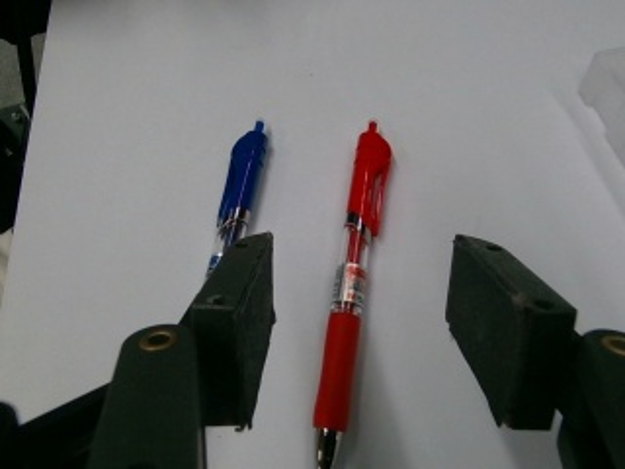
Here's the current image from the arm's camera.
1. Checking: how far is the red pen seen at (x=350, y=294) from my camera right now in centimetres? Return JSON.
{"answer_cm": 15.4}
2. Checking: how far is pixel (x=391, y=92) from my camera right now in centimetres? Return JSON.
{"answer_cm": 21.6}
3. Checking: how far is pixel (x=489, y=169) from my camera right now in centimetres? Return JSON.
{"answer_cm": 18.4}
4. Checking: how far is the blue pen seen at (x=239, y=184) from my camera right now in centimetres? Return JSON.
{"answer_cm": 18.7}
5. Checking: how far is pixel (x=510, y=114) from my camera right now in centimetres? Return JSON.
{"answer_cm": 19.8}
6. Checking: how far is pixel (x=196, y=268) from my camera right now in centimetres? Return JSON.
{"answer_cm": 18.0}
